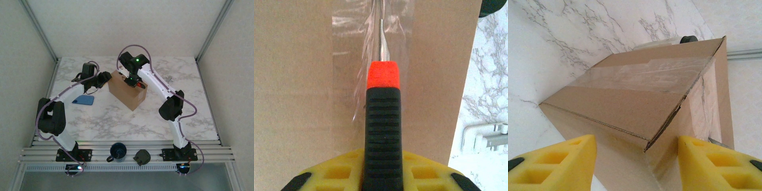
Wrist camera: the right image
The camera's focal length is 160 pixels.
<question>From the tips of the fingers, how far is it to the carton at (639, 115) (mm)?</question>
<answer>I'd put it at 18mm.</answer>
